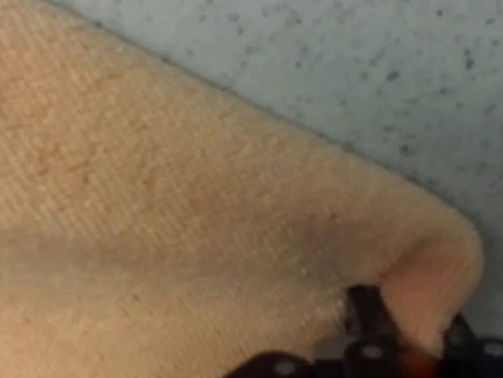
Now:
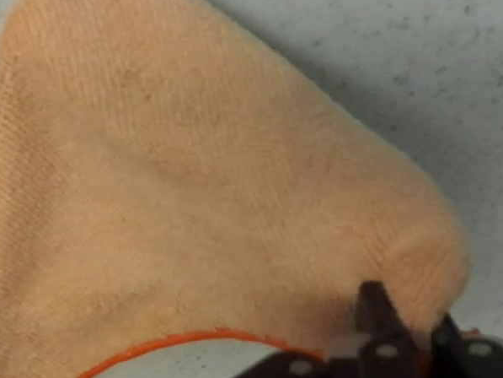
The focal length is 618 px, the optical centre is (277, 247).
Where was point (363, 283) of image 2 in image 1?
moved
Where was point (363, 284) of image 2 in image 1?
moved
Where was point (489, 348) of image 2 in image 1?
on the gripper
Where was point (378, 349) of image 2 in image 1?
on the gripper
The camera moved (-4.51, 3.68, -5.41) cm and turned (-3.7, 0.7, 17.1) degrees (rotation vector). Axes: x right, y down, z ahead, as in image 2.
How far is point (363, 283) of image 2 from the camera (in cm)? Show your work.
In image 1: it moved, so can't triangulate
Depth by eye ~ 16.8 cm
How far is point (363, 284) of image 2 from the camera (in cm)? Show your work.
In image 1: it moved, so can't triangulate
Depth by eye ~ 16.6 cm
